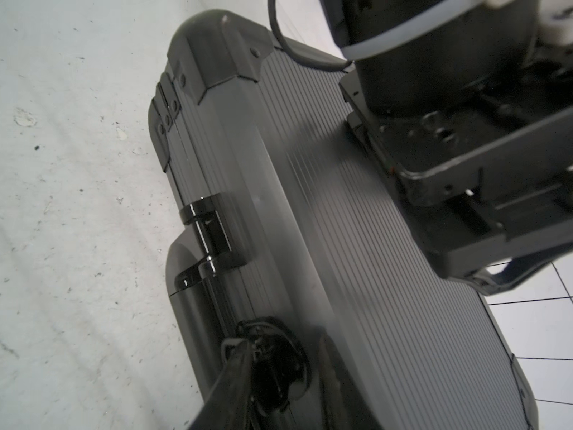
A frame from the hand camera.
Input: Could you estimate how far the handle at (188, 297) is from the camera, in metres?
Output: 0.128 m
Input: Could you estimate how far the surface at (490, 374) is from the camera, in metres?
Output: 0.177 m
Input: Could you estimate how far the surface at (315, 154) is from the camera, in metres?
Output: 0.131 m
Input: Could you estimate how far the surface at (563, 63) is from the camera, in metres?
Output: 0.075 m
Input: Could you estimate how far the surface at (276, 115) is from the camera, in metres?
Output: 0.121 m
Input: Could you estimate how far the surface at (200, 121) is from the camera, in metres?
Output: 0.121 m
